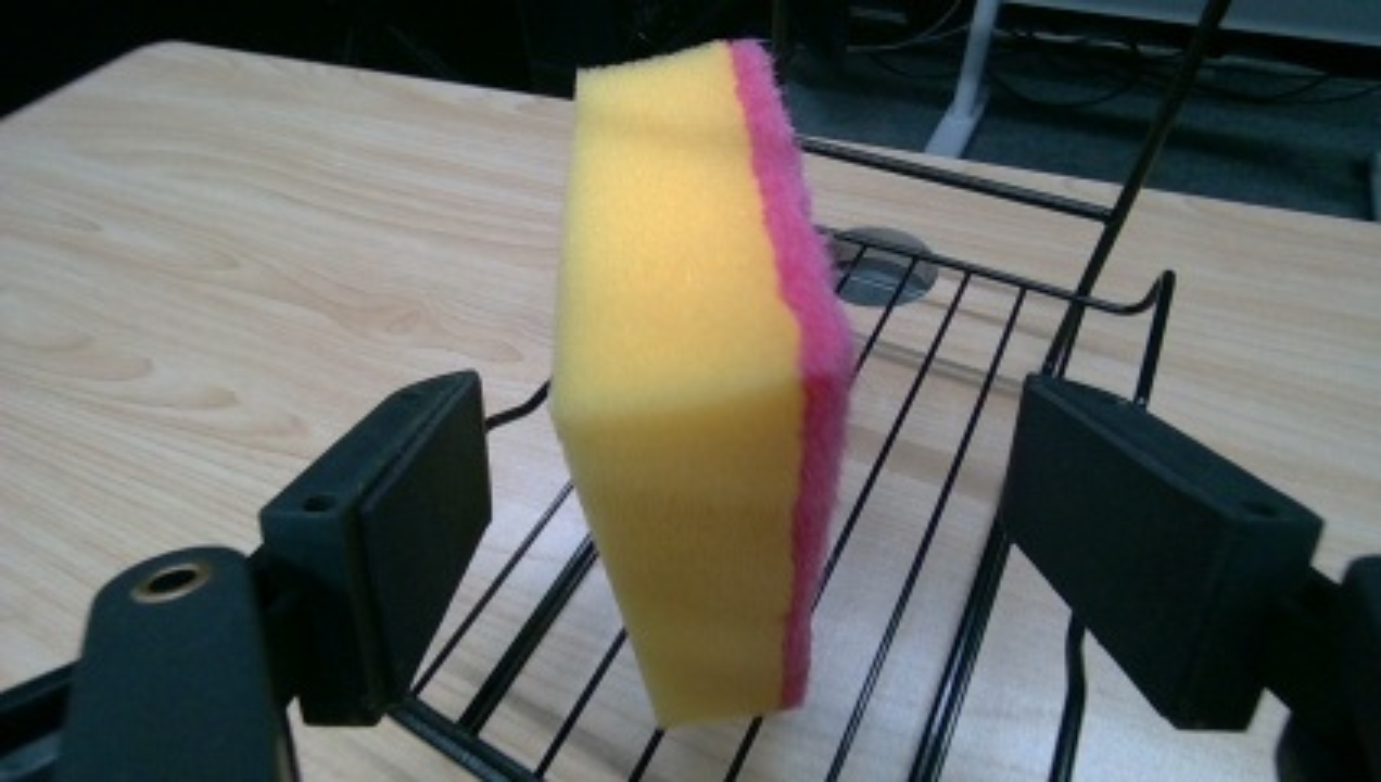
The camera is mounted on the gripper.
Prompt: Give an estimate of the overall length of the upright yellow sponge.
Response: 118 millimeters

Prompt: Tell me the width of the upright yellow sponge in the real world.
Response: 29 millimeters

